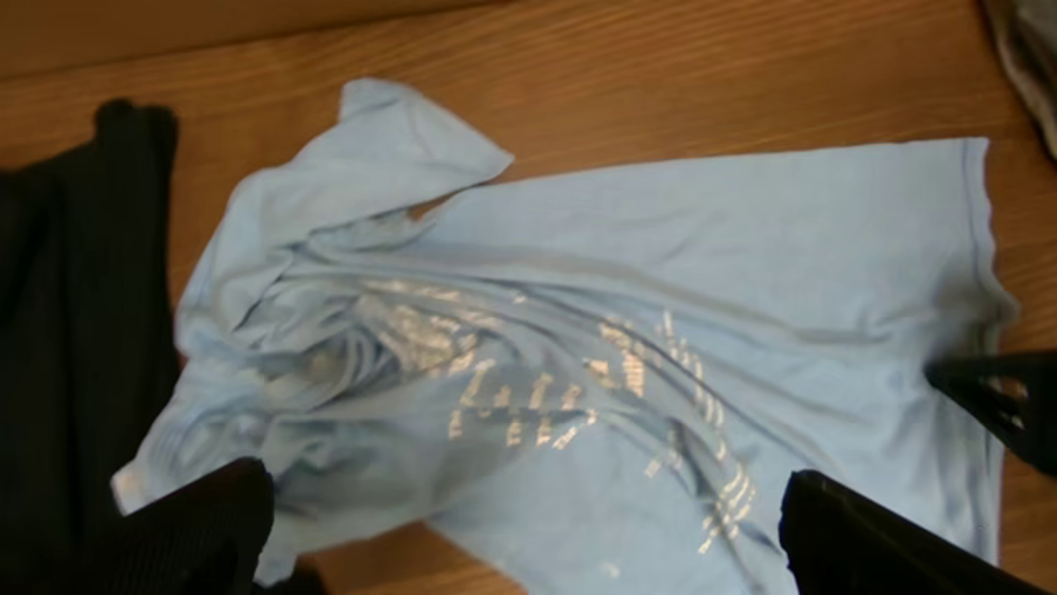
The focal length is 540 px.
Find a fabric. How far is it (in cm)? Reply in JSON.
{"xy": [549, 369], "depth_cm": 36.9}
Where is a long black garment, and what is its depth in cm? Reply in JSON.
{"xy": [86, 319], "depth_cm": 33.7}
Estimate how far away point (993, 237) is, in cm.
41.1
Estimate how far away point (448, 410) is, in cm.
36.0
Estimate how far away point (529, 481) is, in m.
0.360
